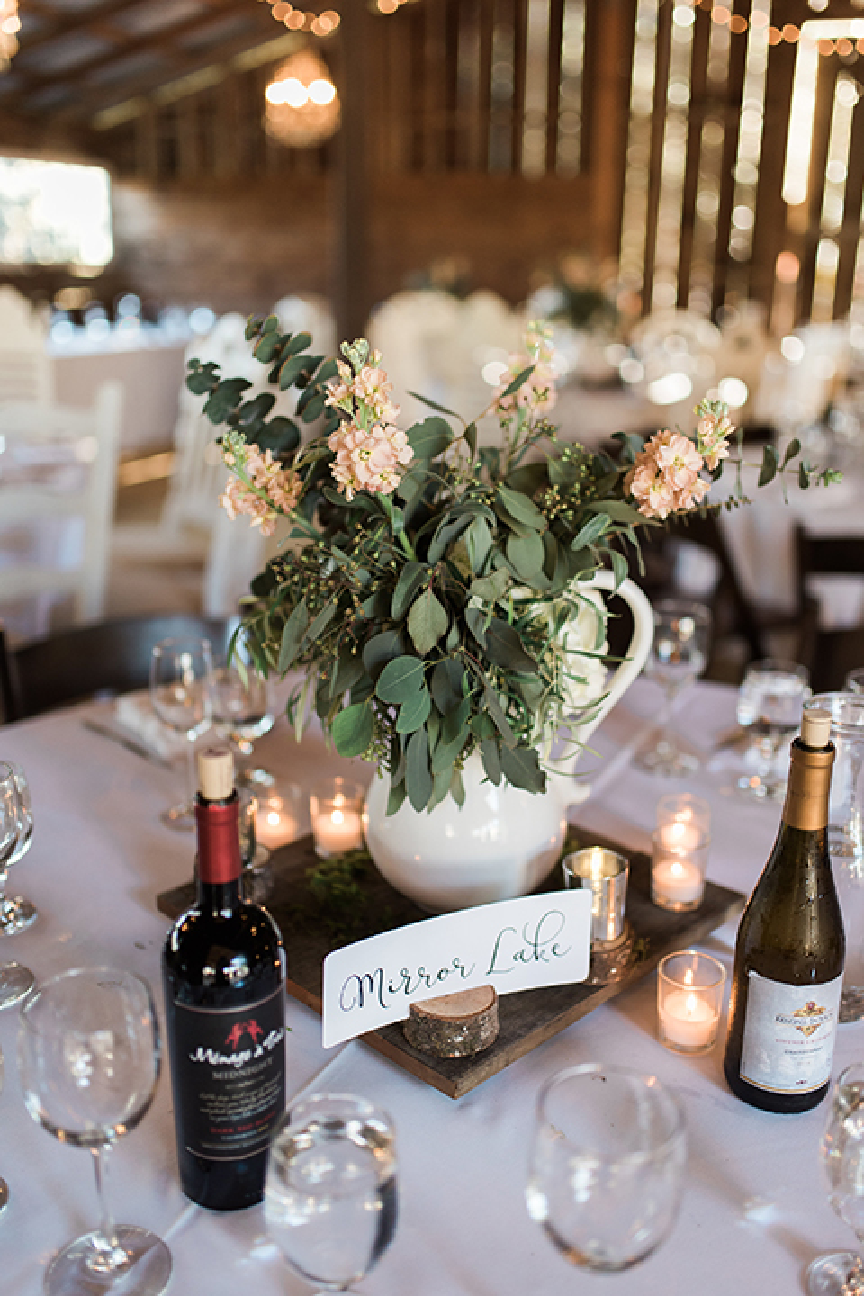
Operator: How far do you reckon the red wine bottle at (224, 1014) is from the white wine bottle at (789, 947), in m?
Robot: The estimated distance from the white wine bottle at (789, 947) to the red wine bottle at (224, 1014) is 0.4 metres.
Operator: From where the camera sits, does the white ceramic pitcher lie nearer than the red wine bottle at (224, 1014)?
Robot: no
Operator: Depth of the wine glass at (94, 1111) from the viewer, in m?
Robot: The range from the camera to the wine glass at (94, 1111) is 1.0 metres.
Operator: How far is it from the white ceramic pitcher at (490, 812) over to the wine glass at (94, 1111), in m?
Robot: The distance separating the white ceramic pitcher at (490, 812) and the wine glass at (94, 1111) is roughly 0.4 metres.
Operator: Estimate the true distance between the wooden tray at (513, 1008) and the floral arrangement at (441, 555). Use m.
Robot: A straight line from the wooden tray at (513, 1008) to the floral arrangement at (441, 555) would be 0.3 metres long.
